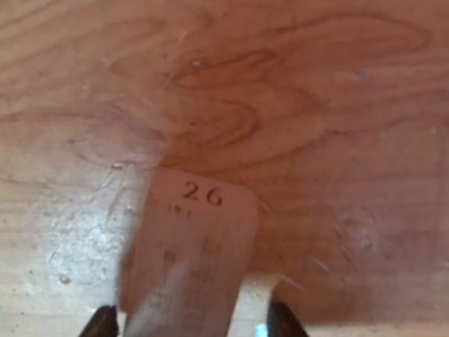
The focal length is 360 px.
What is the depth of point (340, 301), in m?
0.095
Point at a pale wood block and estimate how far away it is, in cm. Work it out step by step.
Position in the image: (199, 223)
Edge pixels: (131, 304), (227, 329)
Size in the image = sqrt((227 - 131)**2 + (329 - 304)**2) = 99 px
True size ~ 2.3 cm
Distance from the camera = focal length * true size / size in the image = 360 * 2.3 / 99 = 8.4 cm
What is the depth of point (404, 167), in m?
0.082
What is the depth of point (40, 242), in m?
0.100
